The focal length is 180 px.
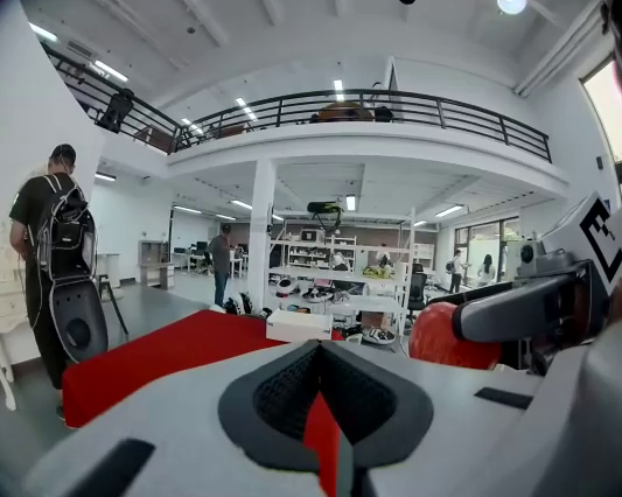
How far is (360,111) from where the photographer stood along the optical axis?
7.537 feet

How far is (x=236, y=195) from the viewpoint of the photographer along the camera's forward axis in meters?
5.211

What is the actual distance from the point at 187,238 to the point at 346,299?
6.568 m

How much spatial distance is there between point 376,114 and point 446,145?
3.871ft

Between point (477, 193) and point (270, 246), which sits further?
point (477, 193)

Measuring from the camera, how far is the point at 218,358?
0.473m

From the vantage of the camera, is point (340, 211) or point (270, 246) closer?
point (340, 211)

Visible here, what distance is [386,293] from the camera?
2.723 metres

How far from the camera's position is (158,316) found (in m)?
2.037

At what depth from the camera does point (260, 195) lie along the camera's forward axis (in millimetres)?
2449

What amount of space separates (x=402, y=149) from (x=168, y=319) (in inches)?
158.40

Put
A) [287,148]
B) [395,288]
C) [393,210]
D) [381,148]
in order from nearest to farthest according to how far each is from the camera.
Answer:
1. [381,148]
2. [287,148]
3. [395,288]
4. [393,210]

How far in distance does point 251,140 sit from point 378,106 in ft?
7.036

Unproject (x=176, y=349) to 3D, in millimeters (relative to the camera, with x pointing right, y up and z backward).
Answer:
(-458, -338, -464)

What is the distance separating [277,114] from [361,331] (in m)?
3.528

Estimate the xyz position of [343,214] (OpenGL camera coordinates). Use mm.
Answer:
(431, 459, -2278)

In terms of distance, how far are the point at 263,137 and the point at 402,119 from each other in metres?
2.149

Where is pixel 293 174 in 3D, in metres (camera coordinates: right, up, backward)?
(-0.379, 1.589, -3.603)

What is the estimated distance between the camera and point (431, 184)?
317.5cm

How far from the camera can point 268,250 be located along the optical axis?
2.572m

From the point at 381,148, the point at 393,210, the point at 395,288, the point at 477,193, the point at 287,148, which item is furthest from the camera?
the point at 393,210

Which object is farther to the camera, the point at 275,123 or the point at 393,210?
the point at 393,210

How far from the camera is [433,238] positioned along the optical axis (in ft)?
19.540
